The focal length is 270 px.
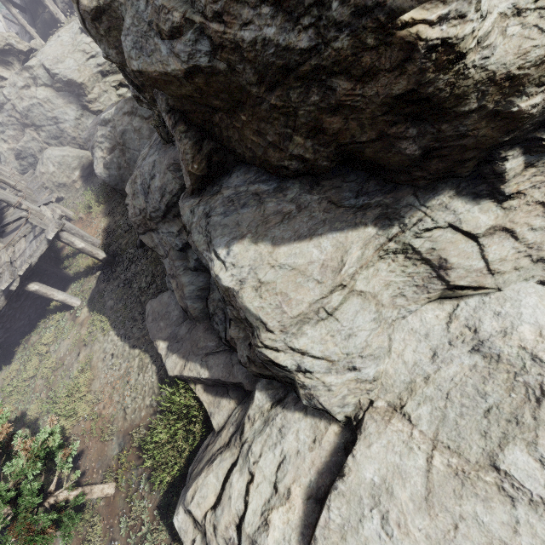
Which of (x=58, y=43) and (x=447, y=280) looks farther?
(x=58, y=43)

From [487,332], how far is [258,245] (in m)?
3.10

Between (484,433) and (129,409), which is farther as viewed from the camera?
(129,409)

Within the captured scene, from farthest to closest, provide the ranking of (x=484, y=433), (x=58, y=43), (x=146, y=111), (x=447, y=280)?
1. (x=58, y=43)
2. (x=146, y=111)
3. (x=447, y=280)
4. (x=484, y=433)

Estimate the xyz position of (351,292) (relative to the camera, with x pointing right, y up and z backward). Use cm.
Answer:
(108, -27, -373)

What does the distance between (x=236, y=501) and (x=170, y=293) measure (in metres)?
5.33

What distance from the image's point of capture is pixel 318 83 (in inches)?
109

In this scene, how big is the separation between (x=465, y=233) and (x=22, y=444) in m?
8.01

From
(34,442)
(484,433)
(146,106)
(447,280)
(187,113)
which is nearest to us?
(484,433)

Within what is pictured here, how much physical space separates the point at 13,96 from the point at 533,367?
86.4 feet

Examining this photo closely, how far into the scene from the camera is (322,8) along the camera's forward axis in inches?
89.4

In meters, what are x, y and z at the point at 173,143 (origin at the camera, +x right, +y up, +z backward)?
(-2.27, 2.96, -6.24)

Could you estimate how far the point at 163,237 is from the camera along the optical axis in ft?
23.8

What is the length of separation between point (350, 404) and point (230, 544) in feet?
8.37

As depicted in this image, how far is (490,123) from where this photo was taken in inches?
108

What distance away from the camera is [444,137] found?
2.89 metres

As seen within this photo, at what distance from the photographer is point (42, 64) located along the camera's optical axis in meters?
16.0

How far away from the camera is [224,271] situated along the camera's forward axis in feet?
13.3

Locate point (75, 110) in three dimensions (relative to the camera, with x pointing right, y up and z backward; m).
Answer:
(-12.33, 10.15, -17.05)

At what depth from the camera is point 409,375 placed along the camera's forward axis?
3.59 meters

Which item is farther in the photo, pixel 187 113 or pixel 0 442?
pixel 0 442

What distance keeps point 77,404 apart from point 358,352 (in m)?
9.12

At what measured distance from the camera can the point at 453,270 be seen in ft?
11.8
